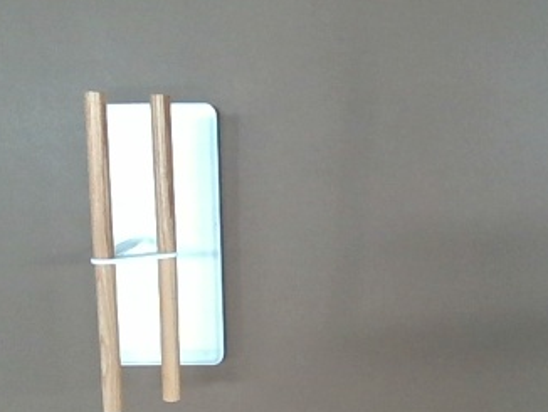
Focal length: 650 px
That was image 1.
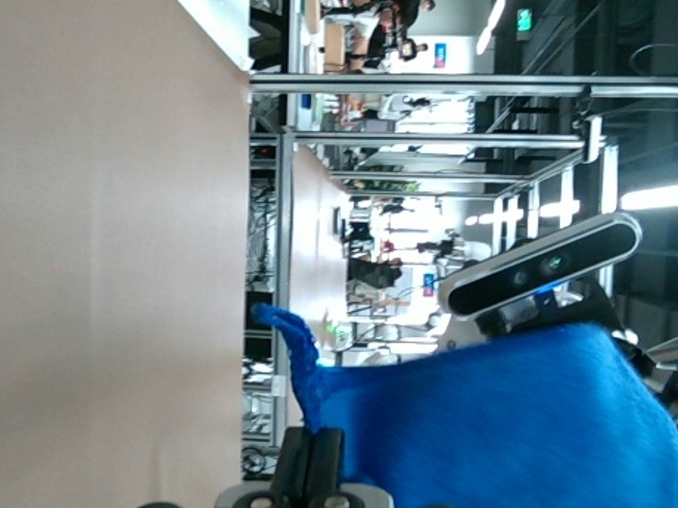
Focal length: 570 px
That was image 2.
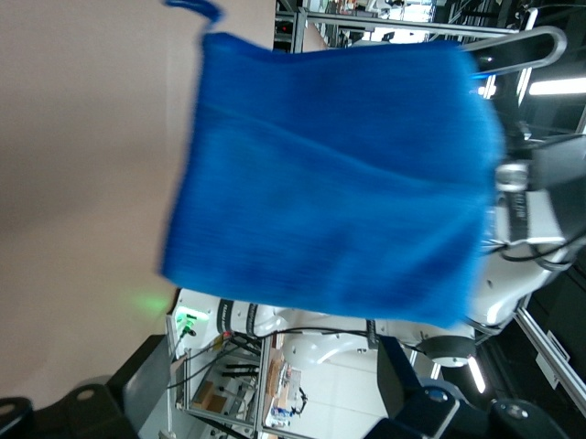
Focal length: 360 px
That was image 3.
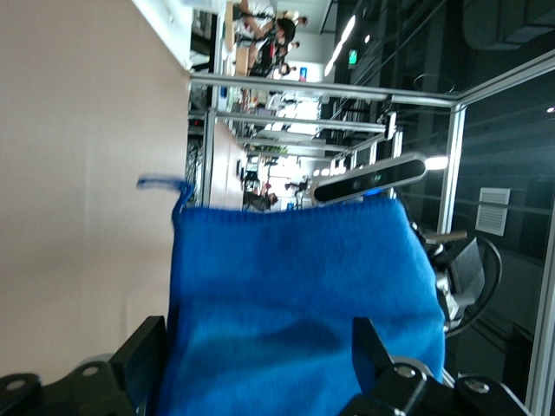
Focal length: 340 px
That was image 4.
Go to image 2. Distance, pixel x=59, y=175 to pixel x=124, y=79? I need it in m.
about 0.213 metres

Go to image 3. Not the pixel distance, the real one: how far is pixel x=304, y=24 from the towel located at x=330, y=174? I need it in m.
about 1.767 metres

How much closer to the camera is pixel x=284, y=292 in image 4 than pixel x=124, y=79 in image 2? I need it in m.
0.643 metres

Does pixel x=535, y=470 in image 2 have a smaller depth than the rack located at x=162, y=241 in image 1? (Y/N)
Y

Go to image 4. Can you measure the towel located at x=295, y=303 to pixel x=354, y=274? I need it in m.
about 0.034 metres

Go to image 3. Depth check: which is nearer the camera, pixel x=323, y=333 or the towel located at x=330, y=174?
the towel located at x=330, y=174

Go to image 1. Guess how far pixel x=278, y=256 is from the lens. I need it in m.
about 0.613 metres

